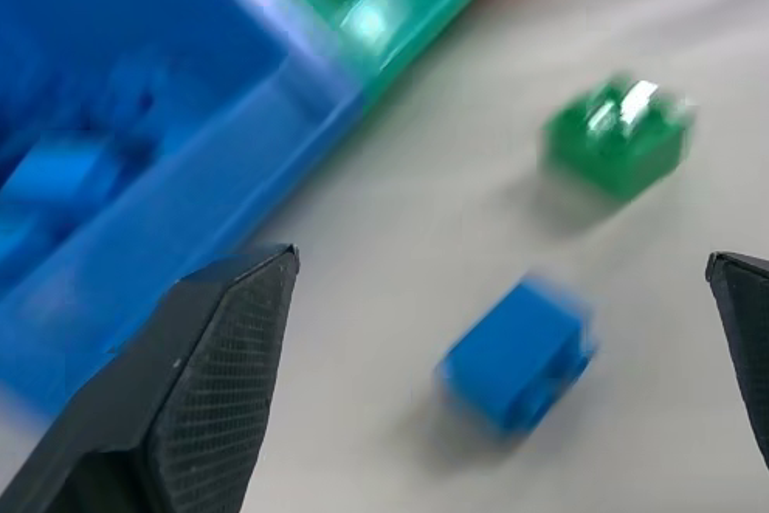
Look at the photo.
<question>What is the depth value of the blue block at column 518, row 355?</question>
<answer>About 13.8 cm from the camera.</answer>
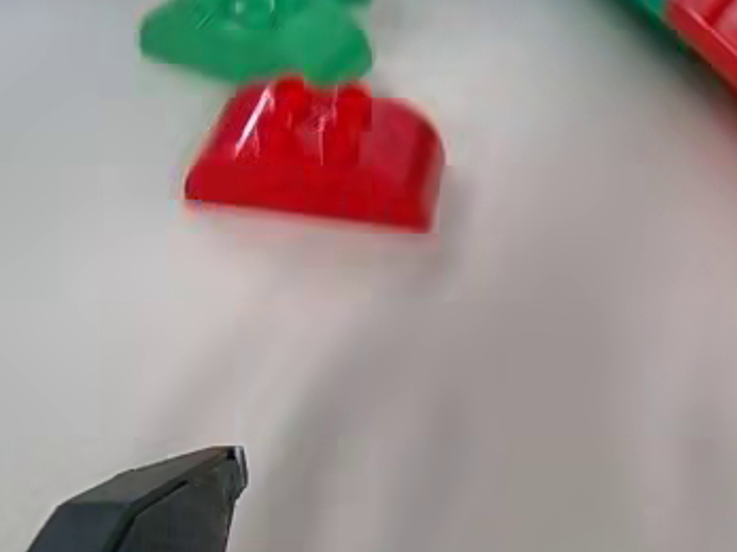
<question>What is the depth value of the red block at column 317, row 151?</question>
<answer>About 20.4 cm from the camera.</answer>
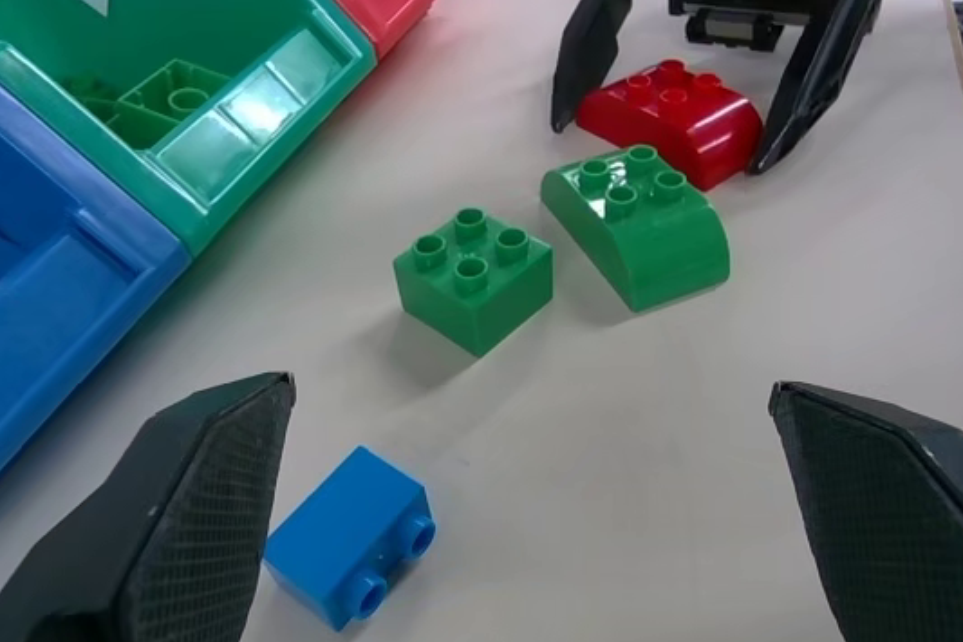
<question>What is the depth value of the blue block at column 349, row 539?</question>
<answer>About 14.2 cm from the camera.</answer>
